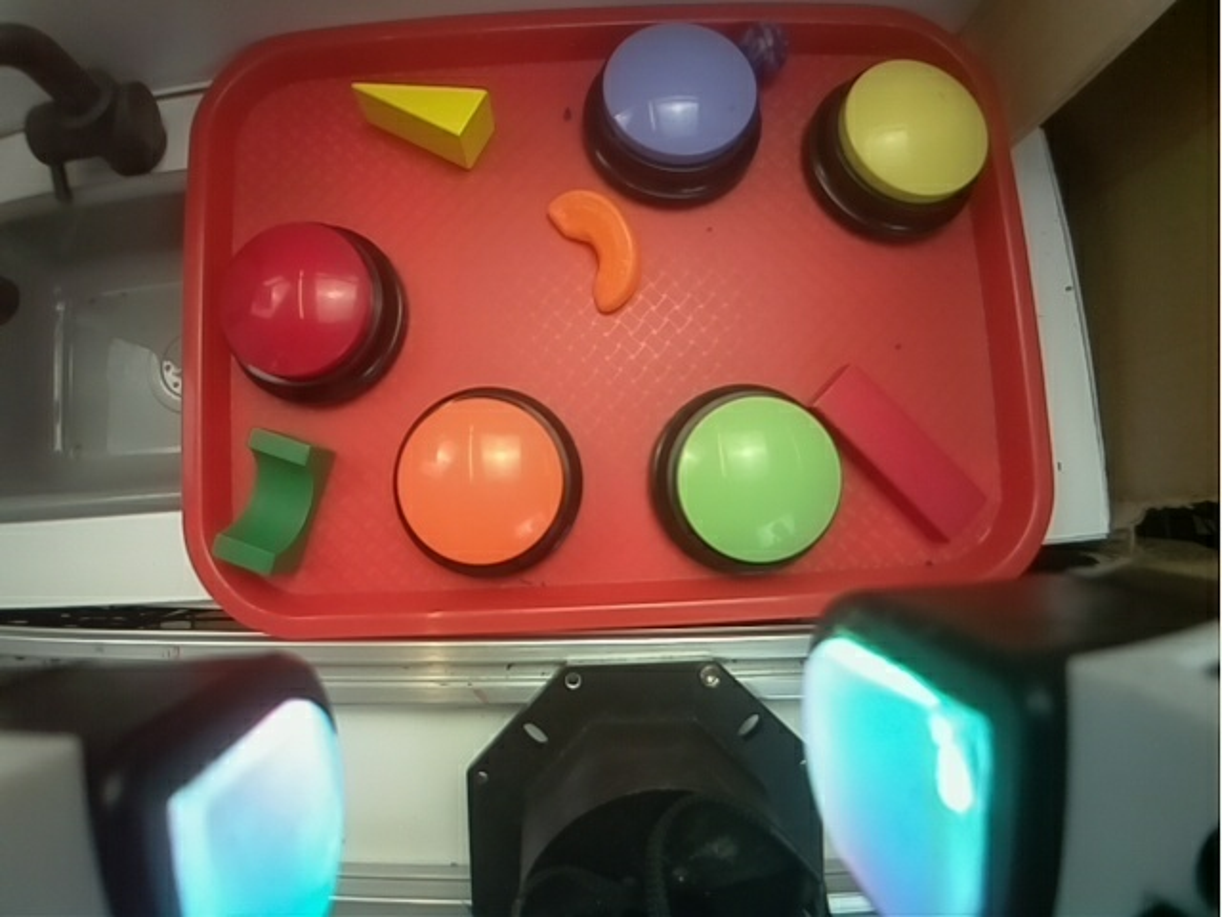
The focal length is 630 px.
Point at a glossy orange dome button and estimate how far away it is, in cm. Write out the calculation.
Location: (485, 478)
Edges: (394, 482), (579, 482)
Size in the image = 579 - 394 = 185 px
Physical size ≈ 8.0 cm
Depth = focal length · physical size / size in the image = 630 · 8.0 / 185 = 27.2 cm
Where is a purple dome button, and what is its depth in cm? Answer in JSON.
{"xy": [674, 100], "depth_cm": 27.9}
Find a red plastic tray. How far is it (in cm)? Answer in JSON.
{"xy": [991, 287], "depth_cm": 30.4}
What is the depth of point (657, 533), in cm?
29.6
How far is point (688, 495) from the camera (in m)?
0.27
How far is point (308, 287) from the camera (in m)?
0.28
